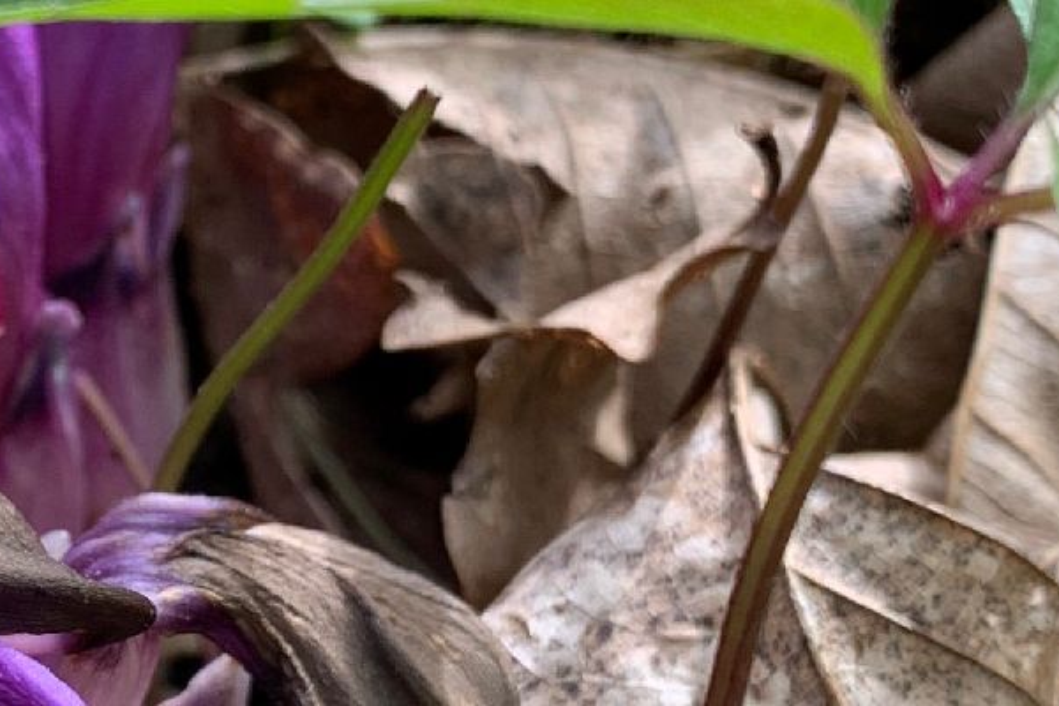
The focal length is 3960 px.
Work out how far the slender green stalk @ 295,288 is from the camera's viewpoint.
approx. 20.8 cm
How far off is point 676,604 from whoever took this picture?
approx. 21.2 cm
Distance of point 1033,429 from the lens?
approx. 24.0 cm
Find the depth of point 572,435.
approx. 23.8 cm
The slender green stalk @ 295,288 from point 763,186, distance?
approx. 6.2 cm
